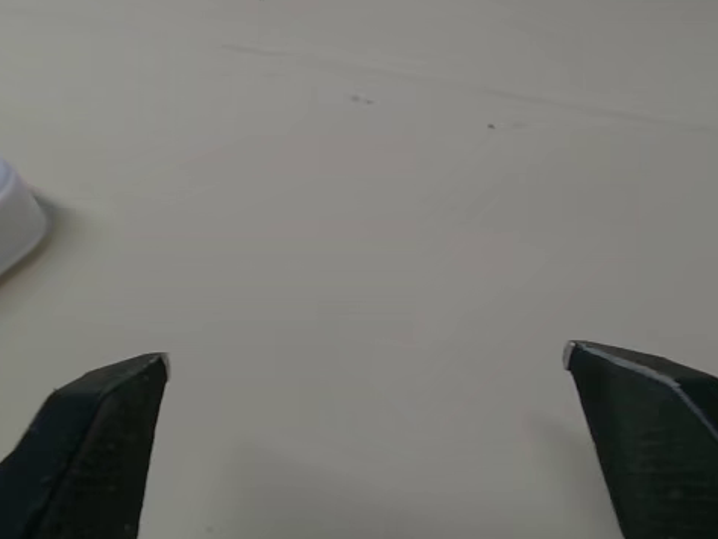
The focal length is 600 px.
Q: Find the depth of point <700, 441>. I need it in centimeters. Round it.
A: 7 cm.
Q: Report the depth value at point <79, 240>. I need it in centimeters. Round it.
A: 20 cm.
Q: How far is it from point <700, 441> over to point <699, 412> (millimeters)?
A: 3 mm.
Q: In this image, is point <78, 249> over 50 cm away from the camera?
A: No.
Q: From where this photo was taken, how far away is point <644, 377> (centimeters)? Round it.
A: 8 cm.
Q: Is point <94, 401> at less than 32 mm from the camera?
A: No.
